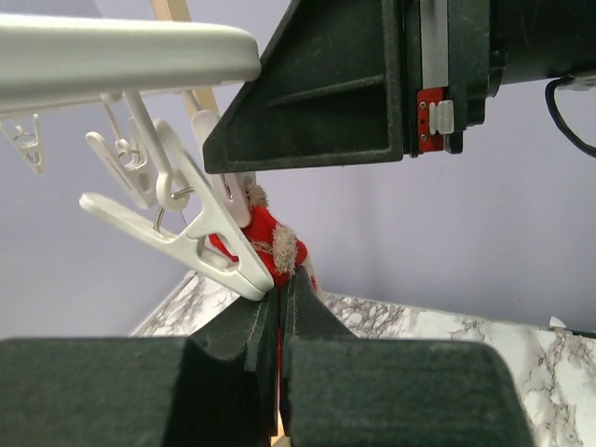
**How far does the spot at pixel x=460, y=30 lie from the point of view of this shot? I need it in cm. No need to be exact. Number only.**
10

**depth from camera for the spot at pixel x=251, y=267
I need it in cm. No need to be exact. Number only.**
11

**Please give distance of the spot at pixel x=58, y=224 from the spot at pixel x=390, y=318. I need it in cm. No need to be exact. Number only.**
53

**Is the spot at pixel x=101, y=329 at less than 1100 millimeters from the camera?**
yes

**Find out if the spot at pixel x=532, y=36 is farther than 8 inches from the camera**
no

